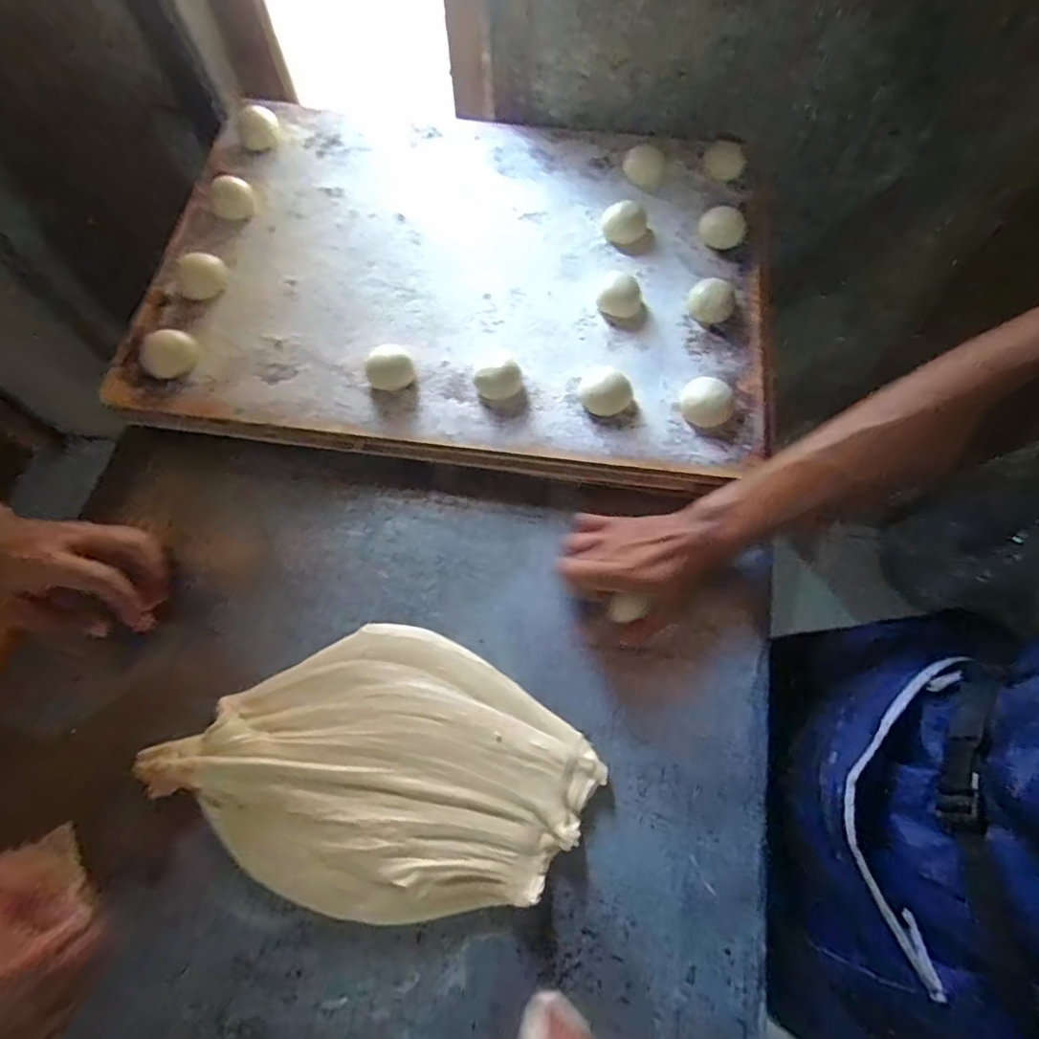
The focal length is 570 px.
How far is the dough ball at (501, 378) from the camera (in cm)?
50.0
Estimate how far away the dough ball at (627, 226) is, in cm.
56.3
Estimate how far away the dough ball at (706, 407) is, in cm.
49.1
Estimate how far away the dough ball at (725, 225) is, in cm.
56.6
